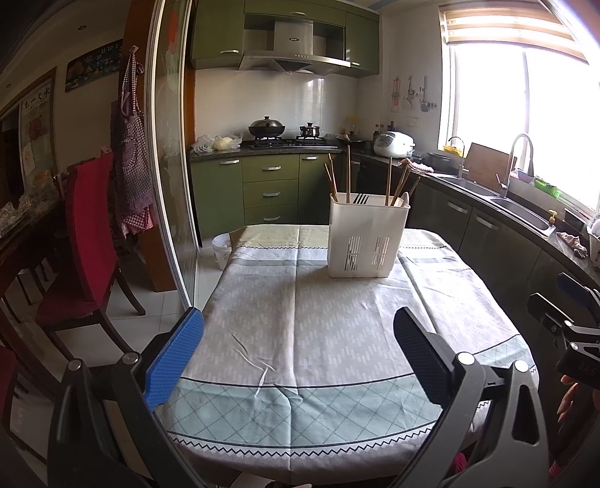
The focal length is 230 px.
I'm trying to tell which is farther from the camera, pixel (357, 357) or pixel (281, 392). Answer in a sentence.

Between pixel (357, 357) and pixel (281, 392), the one lying at greater depth is pixel (357, 357).

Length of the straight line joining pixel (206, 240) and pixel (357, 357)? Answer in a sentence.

The real-world distance between pixel (206, 240) and pixel (357, 357) is approximately 185.3 centimetres.

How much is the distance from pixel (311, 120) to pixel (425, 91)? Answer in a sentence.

Measured in 3D, the distance from pixel (311, 120) to pixel (425, 91) is 121.0 centimetres.

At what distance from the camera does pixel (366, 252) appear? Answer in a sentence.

Relative to the camera, pixel (366, 252) sits at a depth of 42.5 centimetres.

